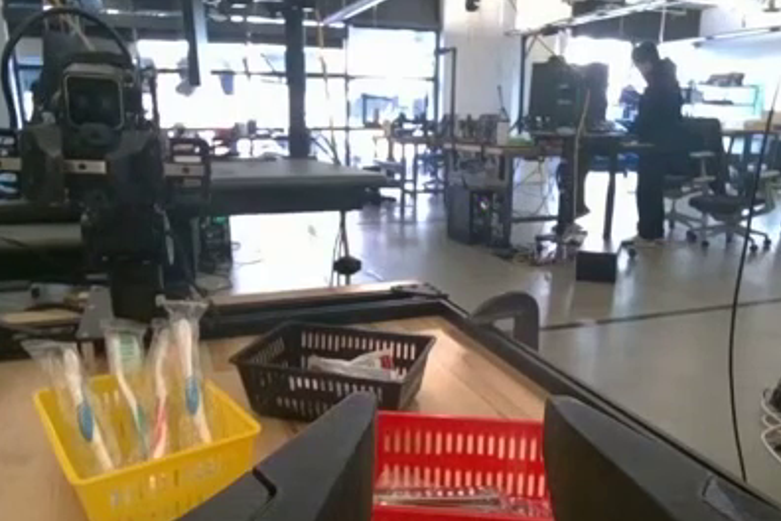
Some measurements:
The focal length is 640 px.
<question>Hey, is the red basket at (448,492) within 230 mm of your fingertips right now? (Y/N)</question>
<answer>N</answer>
<question>Please estimate how far the yellow basket at (146,466) lies ahead of the gripper tips along its pointing axis. Use millimetres. Digits only.</question>
<answer>221</answer>
<question>is the gripper right of the yellow basket at (146,466)
(Y/N)</question>
<answer>Y</answer>
<question>I'm the arm. In my wrist camera, how far is the yellow basket at (146,466) above or below where I'm pointing in millimetres? Digits only. Positive means down.</question>
<answer>+162</answer>
